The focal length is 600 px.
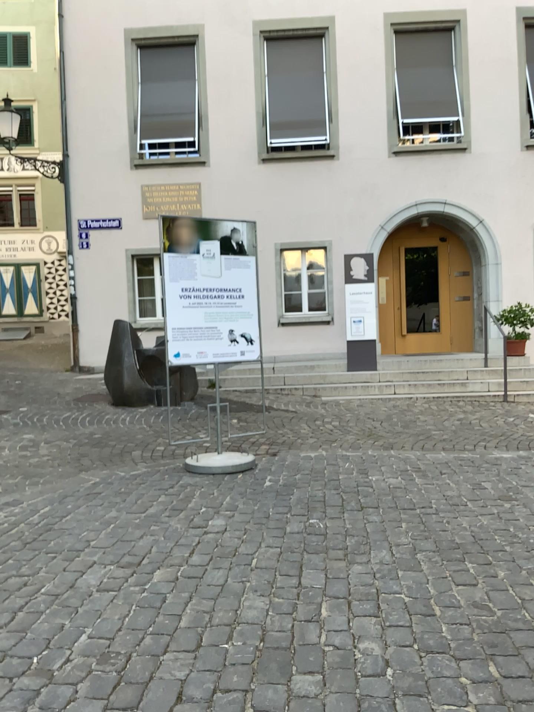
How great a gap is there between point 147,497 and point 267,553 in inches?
50.6

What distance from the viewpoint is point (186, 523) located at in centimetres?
358

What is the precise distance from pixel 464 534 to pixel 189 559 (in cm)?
152

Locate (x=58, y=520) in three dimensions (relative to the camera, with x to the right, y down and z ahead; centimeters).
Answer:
(-126, 105, 364)

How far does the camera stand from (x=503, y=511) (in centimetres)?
365

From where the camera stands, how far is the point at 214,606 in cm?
255

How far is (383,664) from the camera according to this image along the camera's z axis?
2109 mm

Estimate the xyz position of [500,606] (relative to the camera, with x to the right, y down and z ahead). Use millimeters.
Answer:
(988, 1086, 2512)

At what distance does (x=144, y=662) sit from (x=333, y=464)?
9.48 ft

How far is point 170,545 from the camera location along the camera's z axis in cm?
322

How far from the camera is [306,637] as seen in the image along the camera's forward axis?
230cm

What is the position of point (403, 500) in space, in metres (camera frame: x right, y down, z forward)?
(0.91, 1.01, 3.94)

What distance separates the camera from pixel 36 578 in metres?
2.84

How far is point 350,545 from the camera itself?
10.5 ft

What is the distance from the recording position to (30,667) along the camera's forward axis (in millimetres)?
2145
